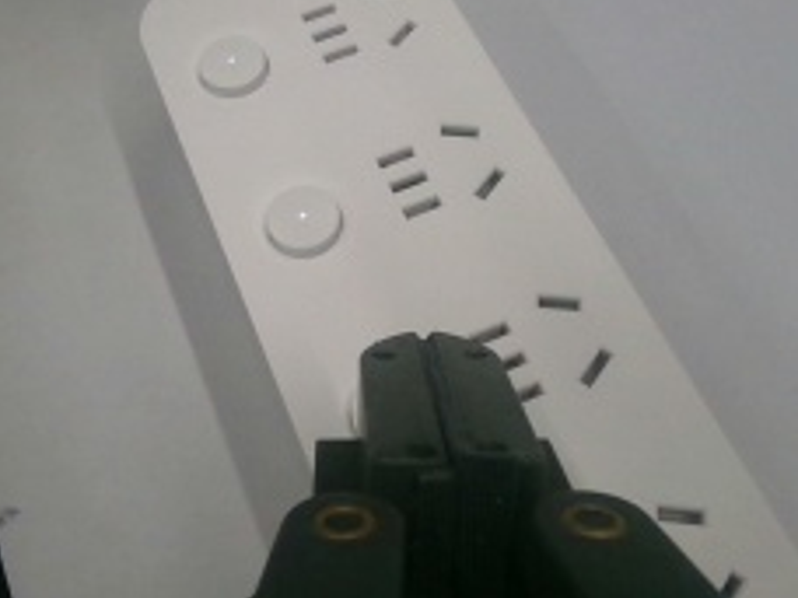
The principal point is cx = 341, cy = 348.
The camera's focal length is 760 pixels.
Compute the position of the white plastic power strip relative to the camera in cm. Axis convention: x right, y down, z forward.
(1.1, -2.5, 14.8)
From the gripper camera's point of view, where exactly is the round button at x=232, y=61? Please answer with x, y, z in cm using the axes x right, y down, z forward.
(-2.3, -6.2, 16.3)
